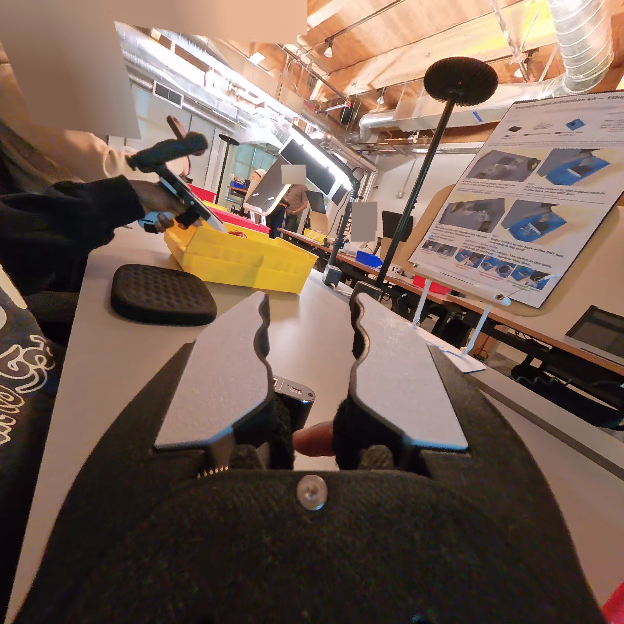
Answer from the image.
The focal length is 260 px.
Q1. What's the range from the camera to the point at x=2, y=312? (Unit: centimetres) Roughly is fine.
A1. ~22 centimetres.

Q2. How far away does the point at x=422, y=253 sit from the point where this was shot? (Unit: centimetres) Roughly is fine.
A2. ~64 centimetres.

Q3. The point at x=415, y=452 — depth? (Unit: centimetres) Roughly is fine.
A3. ~6 centimetres.

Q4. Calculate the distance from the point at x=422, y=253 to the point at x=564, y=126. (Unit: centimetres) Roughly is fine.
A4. ~35 centimetres.

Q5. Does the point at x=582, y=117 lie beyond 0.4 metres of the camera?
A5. Yes.

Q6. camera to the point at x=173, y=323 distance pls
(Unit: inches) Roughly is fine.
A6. ~13 inches.

